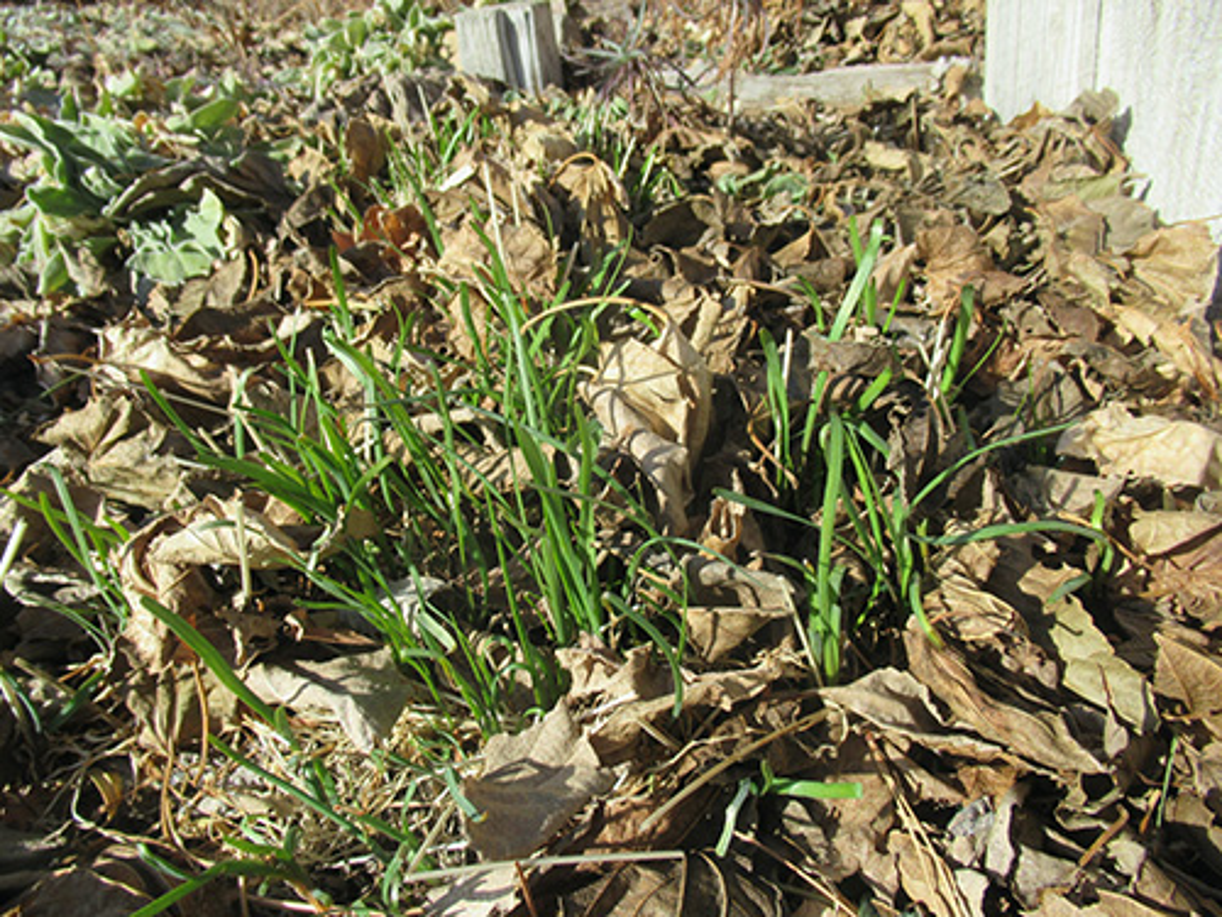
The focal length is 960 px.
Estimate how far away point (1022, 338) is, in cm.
48.0
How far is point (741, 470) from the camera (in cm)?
39.6
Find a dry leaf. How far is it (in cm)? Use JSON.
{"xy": [534, 786], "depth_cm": 30.9}
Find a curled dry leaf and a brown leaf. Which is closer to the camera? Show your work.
Curled dry leaf: pixel (656, 412), depth ~ 38.3 cm
Brown leaf: pixel (995, 712), depth ~ 31.2 cm
Compare the depths: 31.2 < 38.3
Closer: brown leaf
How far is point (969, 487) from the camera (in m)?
0.385
